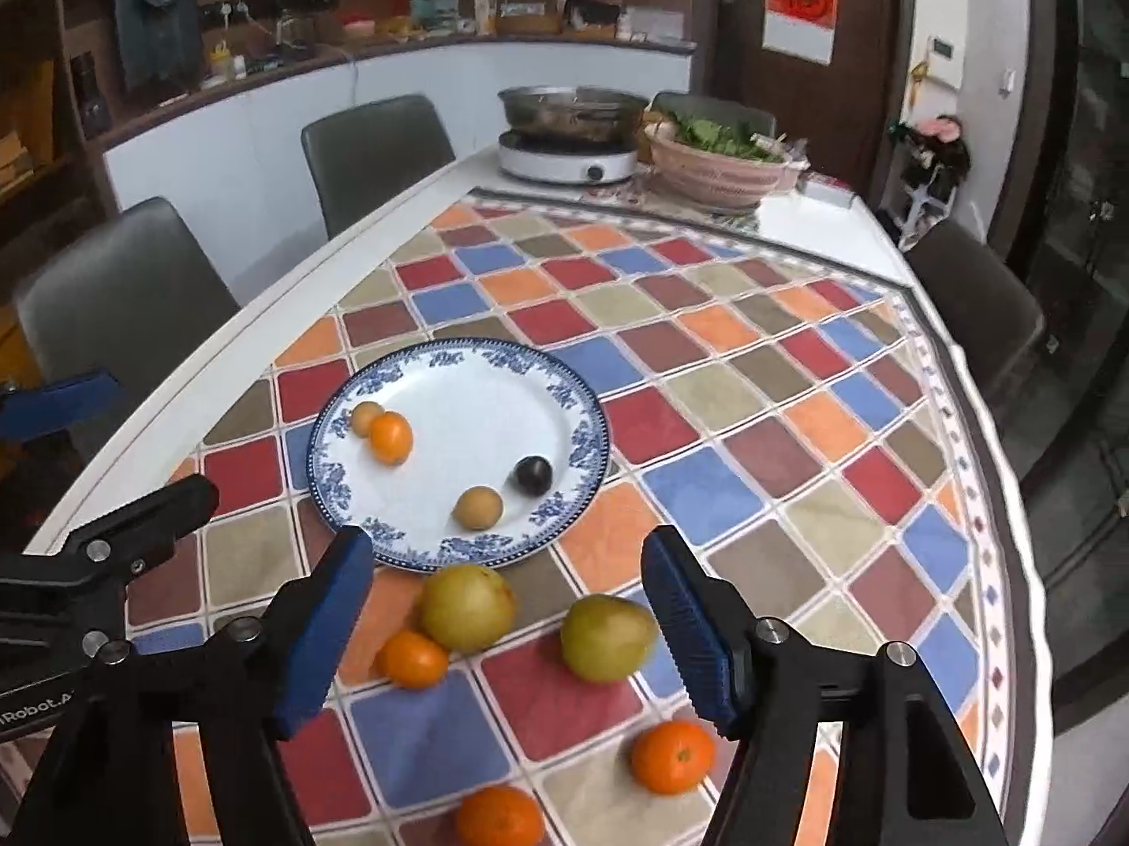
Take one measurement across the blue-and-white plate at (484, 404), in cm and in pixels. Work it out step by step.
True span: about 21.4 cm
Opposite edges: (308, 466), (608, 440)
Apparent span = sqrt((608 - 308)^2 + (466 - 440)^2) = 301 px
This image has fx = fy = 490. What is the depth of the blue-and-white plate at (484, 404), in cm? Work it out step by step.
Depth = focal length * true span / apparent span = 490 * 21.4 / 301 = 34.8 cm
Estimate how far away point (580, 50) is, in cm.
150.6
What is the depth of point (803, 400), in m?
0.379
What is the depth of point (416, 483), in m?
0.327
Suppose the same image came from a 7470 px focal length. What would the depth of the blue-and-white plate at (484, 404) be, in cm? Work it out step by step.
Depth = focal length * true span / apparent span = 7470 * 21.4 / 301 = 531.1 cm
